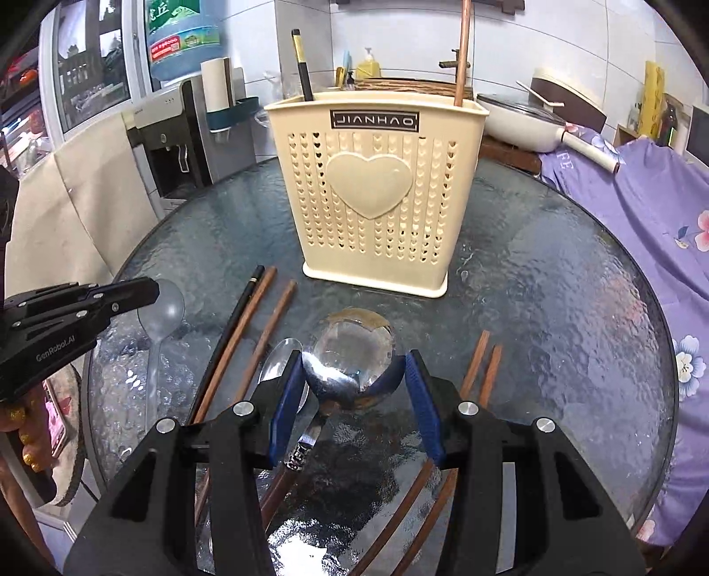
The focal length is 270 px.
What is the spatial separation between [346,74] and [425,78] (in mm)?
326

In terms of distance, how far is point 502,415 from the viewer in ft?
0.501

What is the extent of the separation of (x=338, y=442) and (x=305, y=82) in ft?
0.894

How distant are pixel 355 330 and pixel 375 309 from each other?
4.27 inches

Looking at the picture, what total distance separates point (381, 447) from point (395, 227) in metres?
0.151

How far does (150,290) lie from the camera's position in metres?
0.148

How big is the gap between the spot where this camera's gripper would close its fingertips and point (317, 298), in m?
0.116

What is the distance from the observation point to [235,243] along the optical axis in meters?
0.306

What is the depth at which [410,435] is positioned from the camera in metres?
0.152

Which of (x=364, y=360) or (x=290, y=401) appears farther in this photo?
(x=364, y=360)

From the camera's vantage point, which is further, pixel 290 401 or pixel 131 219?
pixel 131 219

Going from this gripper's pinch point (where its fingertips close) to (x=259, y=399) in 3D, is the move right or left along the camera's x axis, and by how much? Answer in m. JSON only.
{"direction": "left", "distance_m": 0.033}

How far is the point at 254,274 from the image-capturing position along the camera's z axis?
10.12 inches

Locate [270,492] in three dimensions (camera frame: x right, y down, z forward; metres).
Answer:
(-0.051, 0.125, 0.124)

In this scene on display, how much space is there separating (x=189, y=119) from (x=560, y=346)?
939 mm

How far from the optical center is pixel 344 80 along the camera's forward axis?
89.5cm

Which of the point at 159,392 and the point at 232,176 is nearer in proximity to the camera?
the point at 159,392

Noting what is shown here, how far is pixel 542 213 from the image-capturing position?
34.2 centimetres

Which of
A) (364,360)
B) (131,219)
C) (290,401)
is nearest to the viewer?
(290,401)

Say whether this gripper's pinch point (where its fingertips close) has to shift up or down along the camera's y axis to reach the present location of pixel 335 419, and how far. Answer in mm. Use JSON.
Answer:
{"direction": "down", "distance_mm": 51}

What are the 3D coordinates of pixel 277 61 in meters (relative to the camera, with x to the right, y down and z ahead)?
(-0.247, -0.722, 0.630)

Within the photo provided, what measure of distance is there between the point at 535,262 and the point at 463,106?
0.193 meters

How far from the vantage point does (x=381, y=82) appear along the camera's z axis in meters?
0.596

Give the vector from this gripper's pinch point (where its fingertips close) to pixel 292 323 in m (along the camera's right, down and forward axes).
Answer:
(-0.052, -0.005, 0.090)

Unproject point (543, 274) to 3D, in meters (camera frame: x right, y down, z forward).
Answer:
(0.208, -0.013, 0.247)

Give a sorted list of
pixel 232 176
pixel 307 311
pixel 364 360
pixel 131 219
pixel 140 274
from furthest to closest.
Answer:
pixel 131 219
pixel 232 176
pixel 140 274
pixel 307 311
pixel 364 360

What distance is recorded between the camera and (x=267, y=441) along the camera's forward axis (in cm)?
6.5
